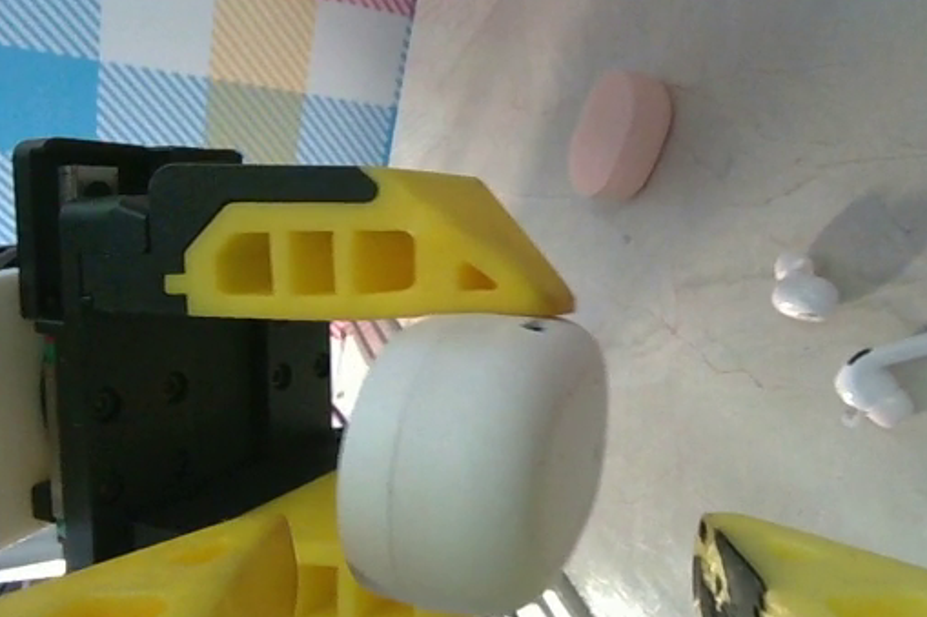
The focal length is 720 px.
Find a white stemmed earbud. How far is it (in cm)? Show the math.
Pixel: (867, 388)
Edge pixels: (883, 346), (904, 419)
Apparent span = sqrt((904 - 883)**2 + (419 - 346)**2) = 76 px
Physical span ~ 2.3 cm
Distance from the camera = focal length * physical span / apparent span = 720 * 2.3 / 76 = 21.8 cm
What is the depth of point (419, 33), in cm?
61.2
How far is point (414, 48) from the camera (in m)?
0.625
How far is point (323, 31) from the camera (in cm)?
66.1
